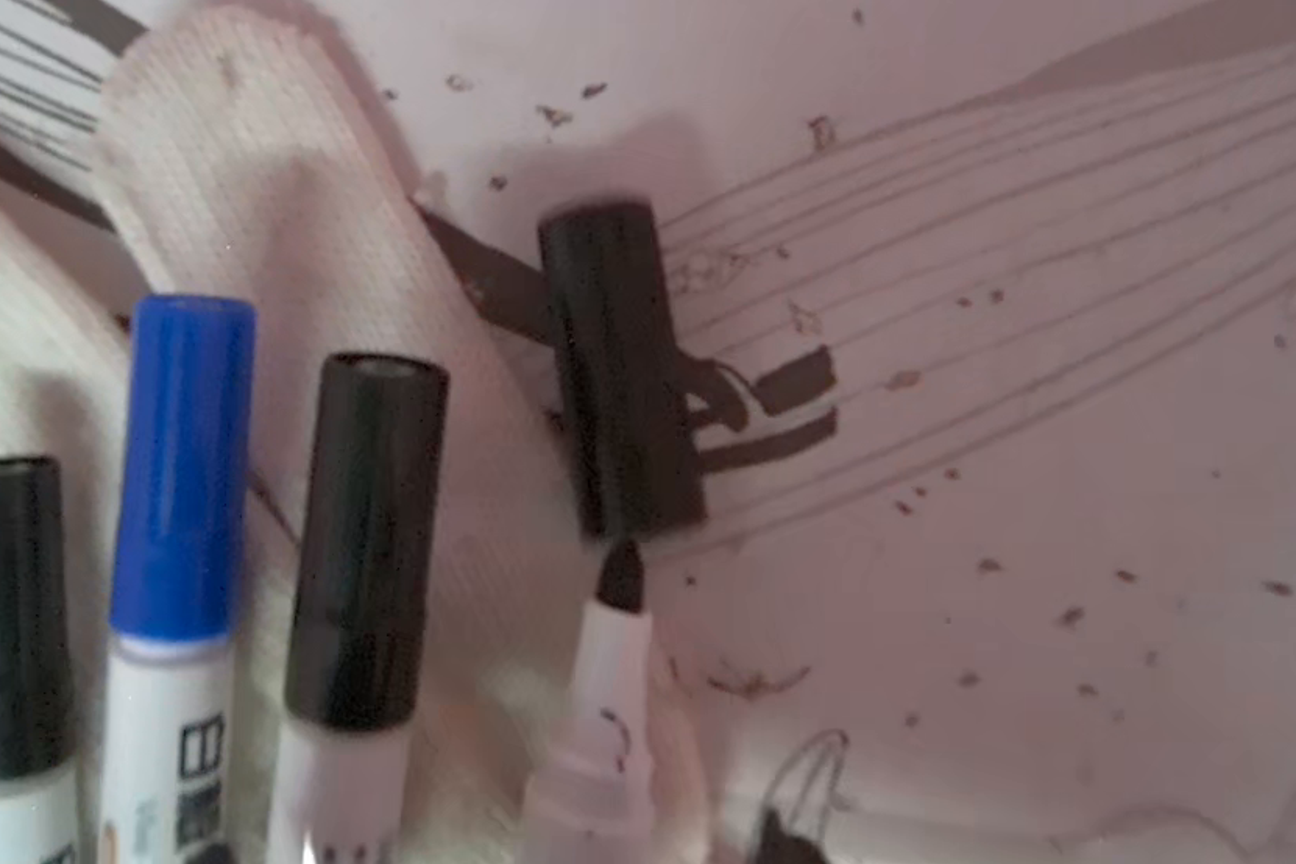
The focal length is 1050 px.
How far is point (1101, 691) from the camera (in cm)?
11.1
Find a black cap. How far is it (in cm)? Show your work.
Pixel: (375, 470)
Opposite edges: (301, 536), (431, 551)
Size in pixels = sqrt((431 - 301)**2 + (551 - 536)**2) = 131 px
Real size ~ 1.3 cm
Distance = focal length * real size / size in pixels = 1050 * 1.3 / 131 = 10.4 cm
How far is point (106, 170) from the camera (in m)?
0.13
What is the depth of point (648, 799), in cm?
10.6
